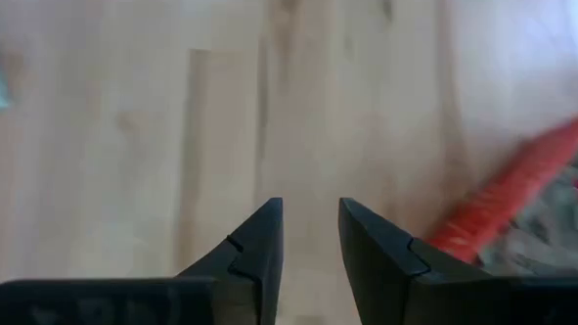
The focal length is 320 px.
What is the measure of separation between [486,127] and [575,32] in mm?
109

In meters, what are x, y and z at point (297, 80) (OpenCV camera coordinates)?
(0.005, -0.051, 0.197)

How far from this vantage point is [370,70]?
20.5 cm

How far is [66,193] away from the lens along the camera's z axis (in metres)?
0.170

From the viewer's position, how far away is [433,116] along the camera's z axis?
0.682 feet

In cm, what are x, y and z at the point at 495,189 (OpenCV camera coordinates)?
(12.0, 1.6, 18.5)

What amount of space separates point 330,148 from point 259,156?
0.043 m

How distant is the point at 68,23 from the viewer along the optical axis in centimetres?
18.1

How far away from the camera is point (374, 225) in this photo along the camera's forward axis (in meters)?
0.083

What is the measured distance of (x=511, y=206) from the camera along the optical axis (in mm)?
147

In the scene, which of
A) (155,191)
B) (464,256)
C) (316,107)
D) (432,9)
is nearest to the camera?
(464,256)

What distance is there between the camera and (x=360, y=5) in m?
0.211

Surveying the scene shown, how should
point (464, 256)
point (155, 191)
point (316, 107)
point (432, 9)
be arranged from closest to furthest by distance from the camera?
point (464, 256), point (155, 191), point (316, 107), point (432, 9)

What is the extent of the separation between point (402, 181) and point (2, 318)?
19.3 cm

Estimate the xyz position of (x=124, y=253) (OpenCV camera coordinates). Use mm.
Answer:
(-89, 49, 171)

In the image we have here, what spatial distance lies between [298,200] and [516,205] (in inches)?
4.25

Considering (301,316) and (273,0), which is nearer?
(301,316)

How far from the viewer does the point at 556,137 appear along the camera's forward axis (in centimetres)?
17.8

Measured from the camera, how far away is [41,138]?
172mm

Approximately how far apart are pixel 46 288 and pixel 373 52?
209mm

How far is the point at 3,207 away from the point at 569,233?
11.66 inches

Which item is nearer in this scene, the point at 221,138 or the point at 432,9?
the point at 221,138

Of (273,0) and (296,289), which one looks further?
(273,0)
